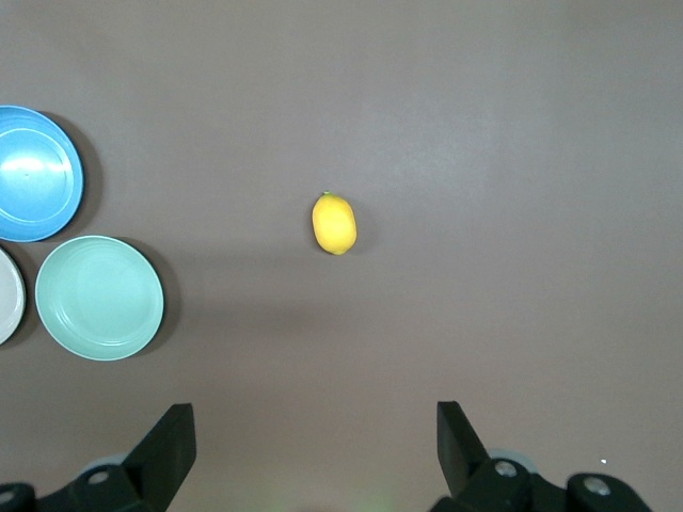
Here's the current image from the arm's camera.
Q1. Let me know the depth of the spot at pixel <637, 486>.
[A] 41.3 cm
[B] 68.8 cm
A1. B

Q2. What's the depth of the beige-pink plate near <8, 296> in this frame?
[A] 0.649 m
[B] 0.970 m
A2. A

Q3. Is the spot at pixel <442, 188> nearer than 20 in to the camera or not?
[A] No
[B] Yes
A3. A

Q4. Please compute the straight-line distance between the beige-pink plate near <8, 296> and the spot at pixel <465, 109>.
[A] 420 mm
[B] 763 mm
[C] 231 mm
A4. B

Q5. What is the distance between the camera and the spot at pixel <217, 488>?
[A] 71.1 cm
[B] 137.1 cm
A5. A

